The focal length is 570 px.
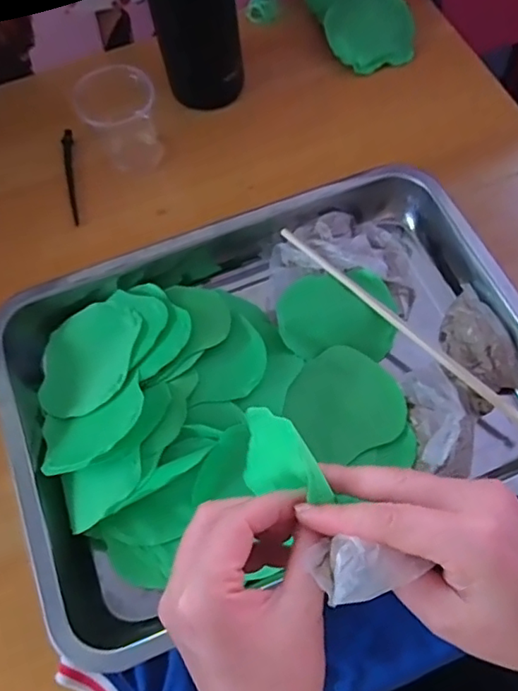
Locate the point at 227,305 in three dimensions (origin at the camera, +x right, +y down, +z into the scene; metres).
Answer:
(-0.022, -0.028, 0.415)

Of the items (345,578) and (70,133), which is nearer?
(345,578)

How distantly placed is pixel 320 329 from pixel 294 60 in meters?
0.344

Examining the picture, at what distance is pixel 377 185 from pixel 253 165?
0.122 metres

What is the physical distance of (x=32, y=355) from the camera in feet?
1.408

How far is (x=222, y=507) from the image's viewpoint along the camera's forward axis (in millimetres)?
252

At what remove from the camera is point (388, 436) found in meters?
0.378

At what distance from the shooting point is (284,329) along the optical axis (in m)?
0.398

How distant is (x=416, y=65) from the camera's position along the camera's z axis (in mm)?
582

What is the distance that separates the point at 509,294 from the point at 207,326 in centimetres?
21.3

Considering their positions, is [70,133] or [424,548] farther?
[70,133]

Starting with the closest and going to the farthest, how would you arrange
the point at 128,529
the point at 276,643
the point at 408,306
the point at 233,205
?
the point at 276,643 → the point at 128,529 → the point at 408,306 → the point at 233,205

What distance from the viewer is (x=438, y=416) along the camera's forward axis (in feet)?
1.237

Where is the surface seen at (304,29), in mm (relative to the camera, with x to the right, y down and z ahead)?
(50, -335, 626)

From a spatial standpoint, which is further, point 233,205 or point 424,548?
point 233,205

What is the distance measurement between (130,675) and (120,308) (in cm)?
24.4

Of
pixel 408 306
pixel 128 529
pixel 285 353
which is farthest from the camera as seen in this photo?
pixel 408 306

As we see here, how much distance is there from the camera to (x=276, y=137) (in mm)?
544

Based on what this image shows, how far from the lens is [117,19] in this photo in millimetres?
611

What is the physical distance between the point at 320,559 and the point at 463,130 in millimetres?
428

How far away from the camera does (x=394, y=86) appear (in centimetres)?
56.7

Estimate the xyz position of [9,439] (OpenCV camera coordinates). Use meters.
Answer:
(-0.160, 0.061, 0.371)

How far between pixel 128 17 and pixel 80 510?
513 millimetres
